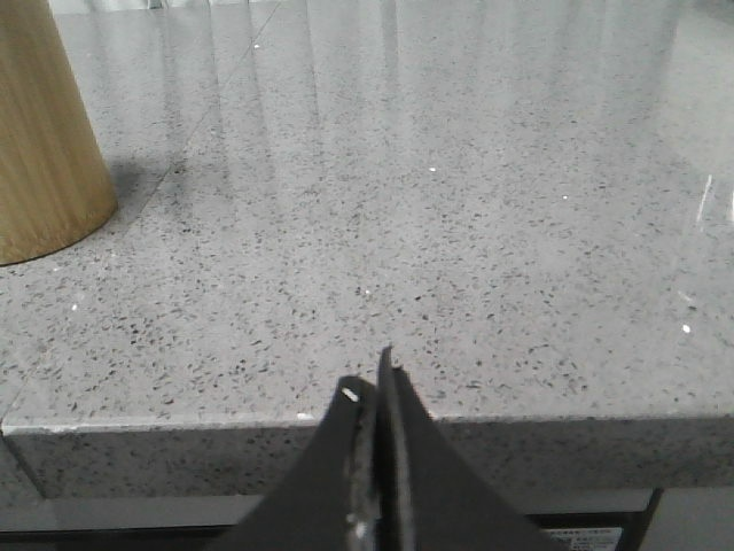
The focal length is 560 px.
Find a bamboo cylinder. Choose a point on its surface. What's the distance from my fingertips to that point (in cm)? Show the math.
Where the fingertips would meet: pixel (377, 417), depth ≈ 11.7 cm
Bamboo cylinder: pixel (57, 194), depth ≈ 24.7 cm
Forward = object depth − fingertip depth = 24.7 − 11.7 = 13.0 cm
Right of the fingertips ≈ -13.6 cm
Down from the fingertips ≈ -6.1 cm
Distance = √(forward² + right² + down²) = √(13.0² + (-13.6)² + (-6.1)²) = 19.8 cm
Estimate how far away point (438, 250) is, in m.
0.241
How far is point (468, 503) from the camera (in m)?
0.070
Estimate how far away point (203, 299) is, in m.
0.224
